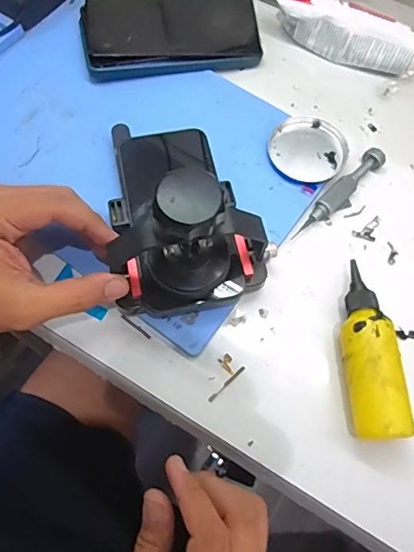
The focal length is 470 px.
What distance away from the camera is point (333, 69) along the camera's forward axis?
0.445m

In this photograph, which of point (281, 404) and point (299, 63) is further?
point (299, 63)

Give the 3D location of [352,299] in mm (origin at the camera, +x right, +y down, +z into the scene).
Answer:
(102, 16, 335)

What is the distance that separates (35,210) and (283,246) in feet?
0.617

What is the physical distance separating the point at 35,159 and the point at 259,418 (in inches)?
10.60

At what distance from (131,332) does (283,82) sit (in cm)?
27.2

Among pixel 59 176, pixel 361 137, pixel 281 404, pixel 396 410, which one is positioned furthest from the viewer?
pixel 361 137

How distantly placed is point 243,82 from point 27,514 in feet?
1.460

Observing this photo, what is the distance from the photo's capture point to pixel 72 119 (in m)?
0.400

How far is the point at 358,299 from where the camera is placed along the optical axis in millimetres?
334

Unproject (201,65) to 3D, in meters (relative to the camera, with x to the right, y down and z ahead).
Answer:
(-0.006, -0.194, 0.427)

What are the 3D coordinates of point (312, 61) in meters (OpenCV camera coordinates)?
(0.100, -0.205, 0.447)

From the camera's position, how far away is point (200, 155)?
384mm

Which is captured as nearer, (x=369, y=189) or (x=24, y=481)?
(x=369, y=189)

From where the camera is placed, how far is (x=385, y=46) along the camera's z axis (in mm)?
419

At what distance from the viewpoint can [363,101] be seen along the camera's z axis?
1.417 ft

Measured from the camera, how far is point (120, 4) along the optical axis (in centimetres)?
42.2

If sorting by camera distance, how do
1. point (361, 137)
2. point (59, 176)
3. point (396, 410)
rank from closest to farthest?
point (396, 410) → point (59, 176) → point (361, 137)

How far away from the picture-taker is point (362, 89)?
436 millimetres

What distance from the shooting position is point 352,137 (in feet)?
1.348

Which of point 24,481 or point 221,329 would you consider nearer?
point 221,329

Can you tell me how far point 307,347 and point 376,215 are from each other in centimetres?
12.7

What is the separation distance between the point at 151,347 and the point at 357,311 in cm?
14.6
